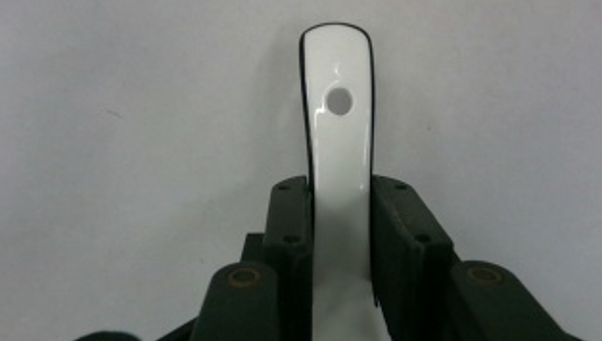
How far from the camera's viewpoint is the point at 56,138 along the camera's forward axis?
114 millimetres

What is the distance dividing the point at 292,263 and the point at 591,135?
102 millimetres

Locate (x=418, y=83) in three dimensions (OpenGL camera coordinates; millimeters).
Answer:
(33, 25, -118)

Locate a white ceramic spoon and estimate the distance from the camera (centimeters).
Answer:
(338, 115), 9.0 centimeters

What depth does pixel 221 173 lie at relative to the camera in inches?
4.55

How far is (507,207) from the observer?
11.8 centimetres

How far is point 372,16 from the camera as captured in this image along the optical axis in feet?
0.39

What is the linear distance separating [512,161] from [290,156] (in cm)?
6.4

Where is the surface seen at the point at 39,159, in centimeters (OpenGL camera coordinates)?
(-7.1, 0.3, -11.4)

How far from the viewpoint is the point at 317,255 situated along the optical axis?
0.09 metres

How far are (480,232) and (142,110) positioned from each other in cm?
10.1

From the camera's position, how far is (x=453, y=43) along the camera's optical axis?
0.388 ft

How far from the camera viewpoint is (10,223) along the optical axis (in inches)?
4.46

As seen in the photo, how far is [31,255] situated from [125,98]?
50 millimetres

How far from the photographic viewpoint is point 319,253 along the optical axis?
89 millimetres
